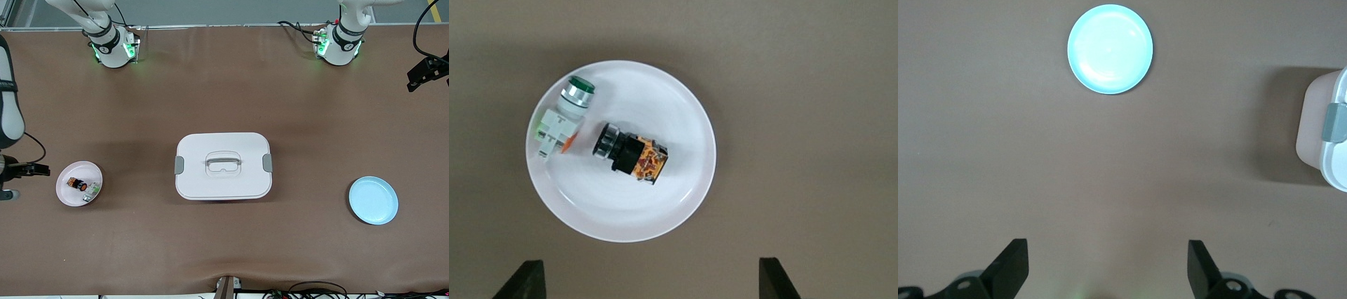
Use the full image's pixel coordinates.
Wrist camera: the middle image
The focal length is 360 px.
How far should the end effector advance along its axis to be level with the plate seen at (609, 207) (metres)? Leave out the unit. 0.216
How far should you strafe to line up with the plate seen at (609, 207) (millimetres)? left 57
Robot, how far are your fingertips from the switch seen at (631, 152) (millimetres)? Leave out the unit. 181
